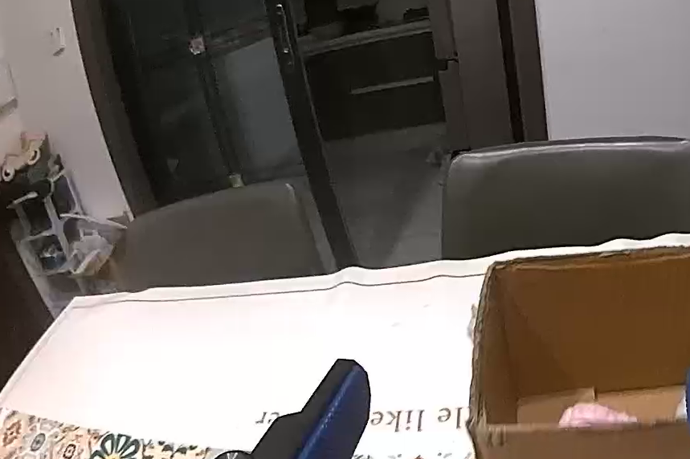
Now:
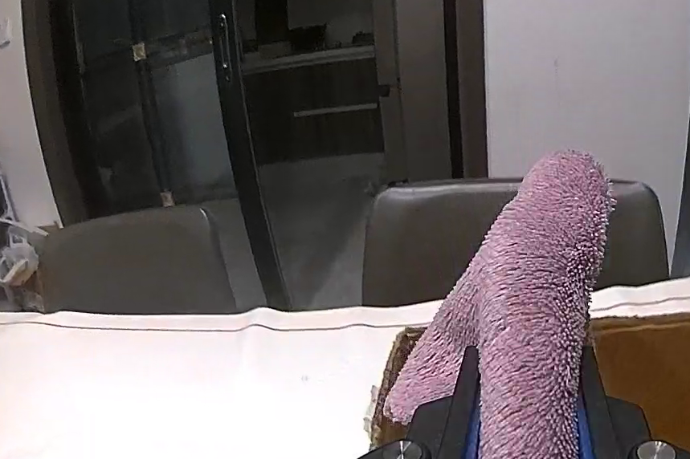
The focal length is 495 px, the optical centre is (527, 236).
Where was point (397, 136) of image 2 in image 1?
[457, 106]
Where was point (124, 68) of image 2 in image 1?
[182, 62]
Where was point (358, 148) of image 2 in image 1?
[416, 120]
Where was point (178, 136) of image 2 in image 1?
[243, 121]
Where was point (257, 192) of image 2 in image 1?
[324, 167]
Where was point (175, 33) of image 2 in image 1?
[230, 24]
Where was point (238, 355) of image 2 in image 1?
[332, 309]
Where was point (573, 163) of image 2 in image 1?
[624, 123]
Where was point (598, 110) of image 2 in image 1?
[649, 72]
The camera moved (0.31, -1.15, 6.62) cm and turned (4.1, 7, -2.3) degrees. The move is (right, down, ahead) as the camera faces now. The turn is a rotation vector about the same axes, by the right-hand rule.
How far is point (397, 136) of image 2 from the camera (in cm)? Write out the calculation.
Match in image 1: (457, 106)
Lens distortion: small
Corrected for the turn = (457, 106) rotated by (-4.1, -7, 2.3) degrees = (400, 137)
Shift in x = 400 - 397 = 3 px, too small to triangulate
Depth ≈ 151.9 cm
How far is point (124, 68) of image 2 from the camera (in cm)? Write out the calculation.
Match in image 1: (182, 62)
Lens distortion: too large to triangulate
Depth ≈ 111.6 cm
